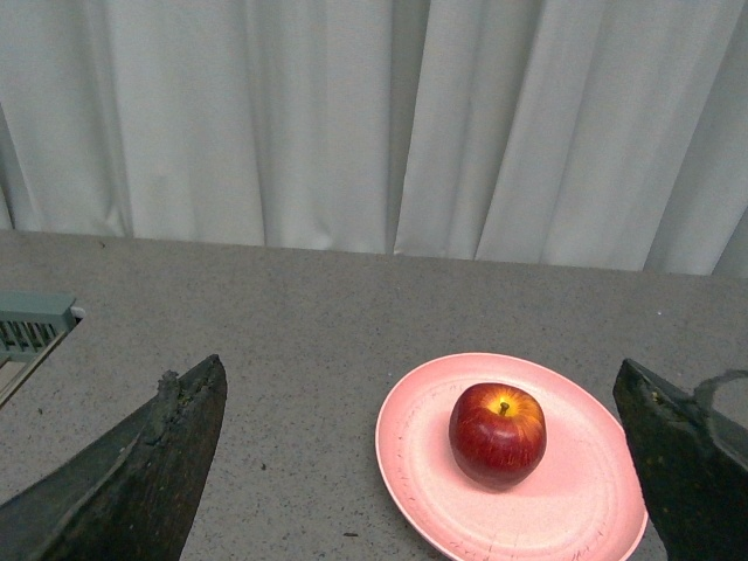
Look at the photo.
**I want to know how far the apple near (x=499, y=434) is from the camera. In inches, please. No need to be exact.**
About 14 in.

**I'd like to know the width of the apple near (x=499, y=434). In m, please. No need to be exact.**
It's about 0.08 m across.

